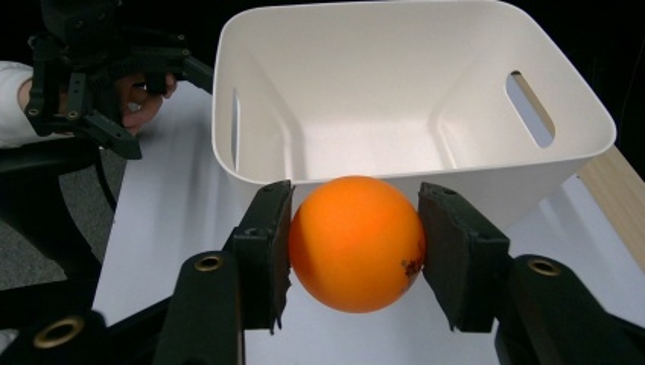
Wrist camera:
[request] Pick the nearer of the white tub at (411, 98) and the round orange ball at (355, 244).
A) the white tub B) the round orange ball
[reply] B
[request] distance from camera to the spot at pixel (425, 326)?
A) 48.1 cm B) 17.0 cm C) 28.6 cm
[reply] C
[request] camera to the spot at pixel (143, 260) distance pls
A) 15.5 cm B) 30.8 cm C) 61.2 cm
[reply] B
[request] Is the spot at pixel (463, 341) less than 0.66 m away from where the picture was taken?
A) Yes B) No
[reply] A
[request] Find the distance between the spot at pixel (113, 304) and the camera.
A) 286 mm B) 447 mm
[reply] A
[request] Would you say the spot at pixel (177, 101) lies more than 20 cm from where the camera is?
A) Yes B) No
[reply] A
